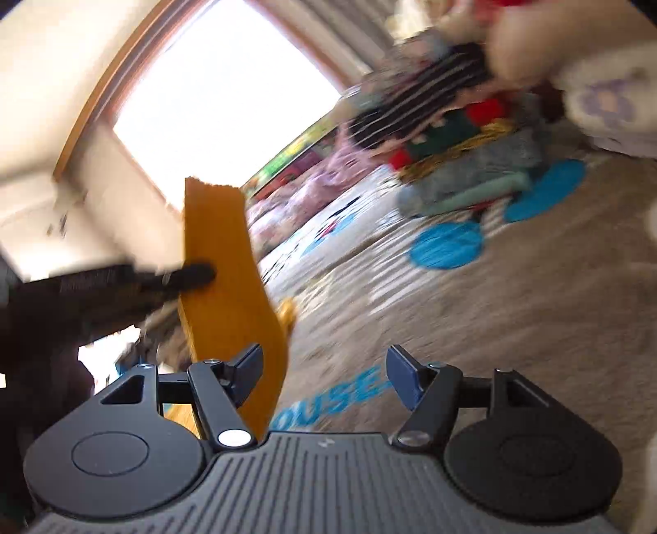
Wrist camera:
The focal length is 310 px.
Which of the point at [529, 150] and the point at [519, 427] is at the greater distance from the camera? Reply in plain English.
Of the point at [529, 150] and the point at [519, 427], the one with the larger depth is the point at [529, 150].
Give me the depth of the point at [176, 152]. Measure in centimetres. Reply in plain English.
From where the picture was taken, the point at [176, 152] is about 193.4 cm away.
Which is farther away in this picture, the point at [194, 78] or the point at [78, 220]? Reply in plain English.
As for the point at [194, 78] and the point at [78, 220], the farther away is the point at [78, 220].
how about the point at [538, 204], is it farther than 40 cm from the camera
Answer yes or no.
No
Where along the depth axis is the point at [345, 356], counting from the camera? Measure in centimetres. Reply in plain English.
From the viewpoint of this photo, the point at [345, 356] is 24.4 cm away.
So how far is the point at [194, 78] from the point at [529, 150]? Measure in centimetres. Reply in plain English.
In the real scene, the point at [194, 78] and the point at [529, 150] are separated by 224.8 cm, point to point.
